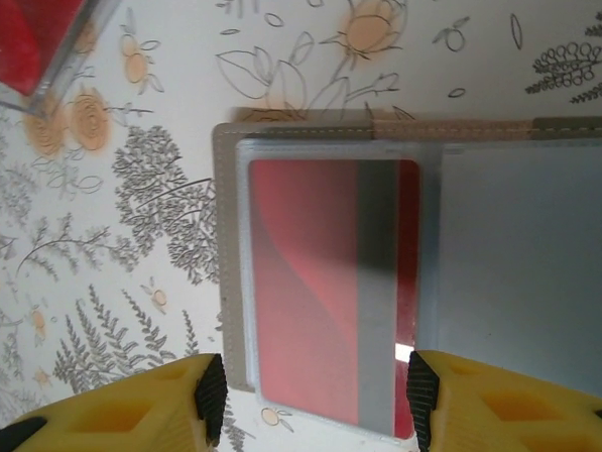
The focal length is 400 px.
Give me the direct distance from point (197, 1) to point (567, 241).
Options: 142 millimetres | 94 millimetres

142 millimetres

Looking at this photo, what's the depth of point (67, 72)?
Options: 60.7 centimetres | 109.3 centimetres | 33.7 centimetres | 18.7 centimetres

18.7 centimetres

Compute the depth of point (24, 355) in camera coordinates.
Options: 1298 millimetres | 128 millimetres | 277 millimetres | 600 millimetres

277 millimetres

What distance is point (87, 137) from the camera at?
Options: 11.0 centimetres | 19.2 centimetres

19.2 centimetres

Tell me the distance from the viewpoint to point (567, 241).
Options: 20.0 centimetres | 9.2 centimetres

9.2 centimetres

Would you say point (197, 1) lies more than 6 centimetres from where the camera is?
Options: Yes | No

Yes

